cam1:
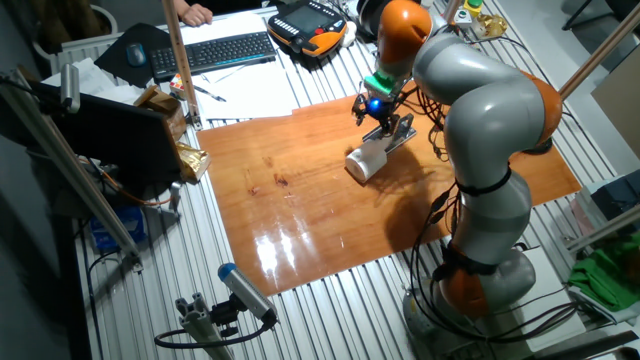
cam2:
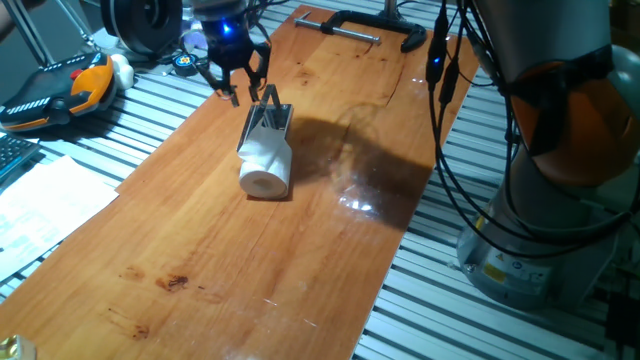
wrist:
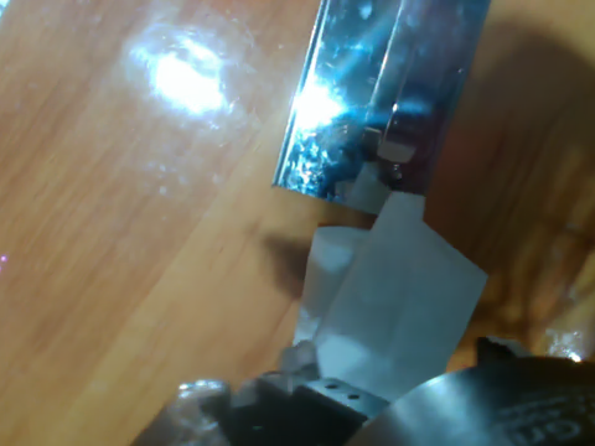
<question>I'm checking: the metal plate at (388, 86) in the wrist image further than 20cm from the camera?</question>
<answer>yes</answer>
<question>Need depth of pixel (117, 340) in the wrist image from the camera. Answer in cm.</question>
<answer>about 38.3cm</answer>
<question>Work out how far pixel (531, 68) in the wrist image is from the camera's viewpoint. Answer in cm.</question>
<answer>about 36.5cm</answer>
